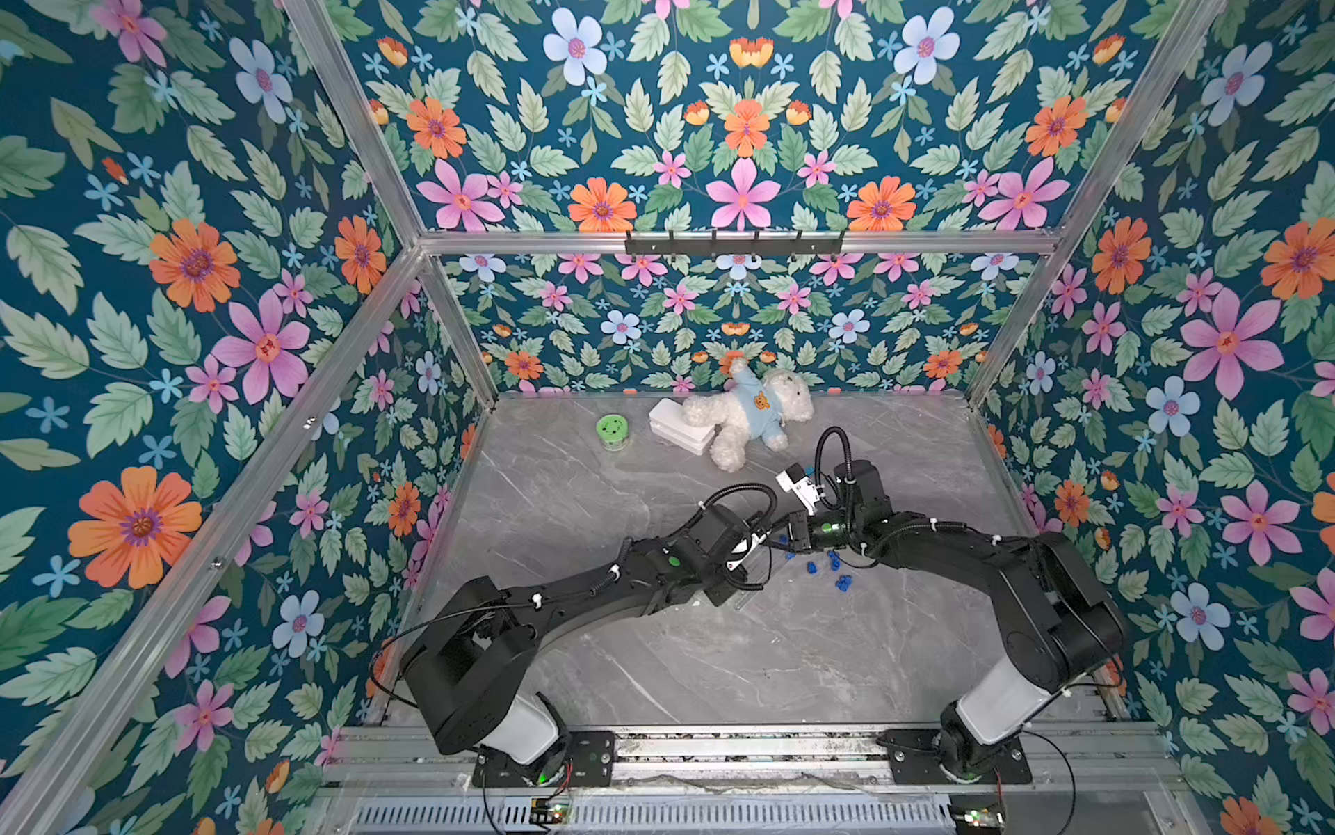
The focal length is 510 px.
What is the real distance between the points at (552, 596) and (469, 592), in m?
0.075
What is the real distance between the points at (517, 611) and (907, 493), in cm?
83.8
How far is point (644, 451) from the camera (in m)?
1.129
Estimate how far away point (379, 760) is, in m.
0.768
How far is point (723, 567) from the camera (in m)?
0.748
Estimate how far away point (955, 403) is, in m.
1.228
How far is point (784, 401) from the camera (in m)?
1.113
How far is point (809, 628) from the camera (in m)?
0.882
